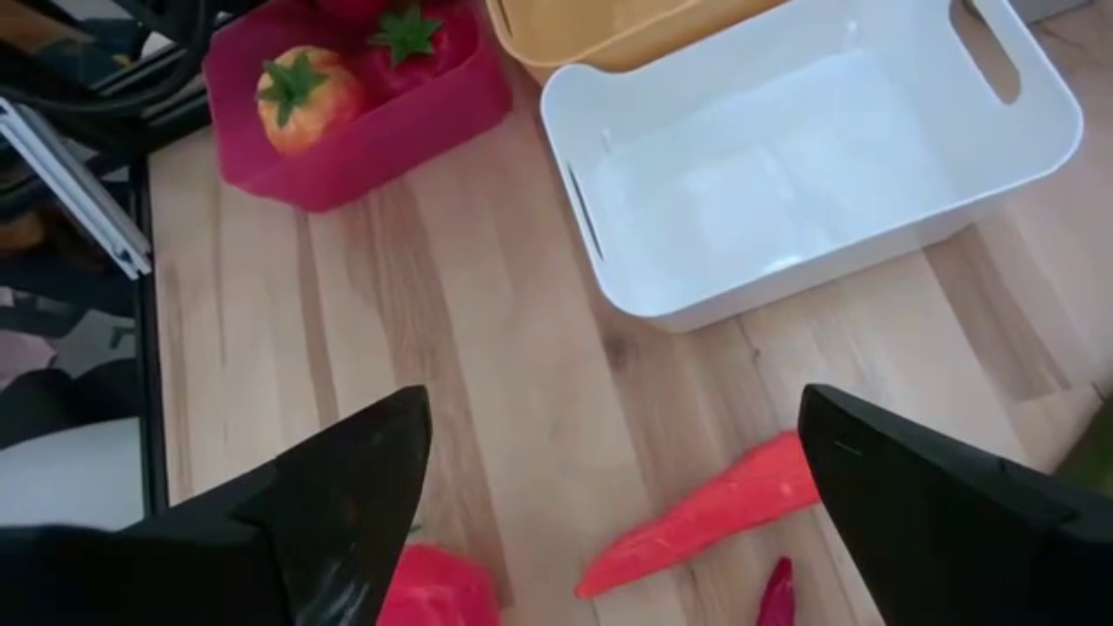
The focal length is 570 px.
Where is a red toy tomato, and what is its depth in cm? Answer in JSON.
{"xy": [423, 42], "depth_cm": 33.3}
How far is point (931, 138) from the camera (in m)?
0.299
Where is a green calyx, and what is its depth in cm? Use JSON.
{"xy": [296, 79], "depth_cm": 35.3}
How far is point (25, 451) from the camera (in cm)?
62.5
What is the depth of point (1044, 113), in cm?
22.4
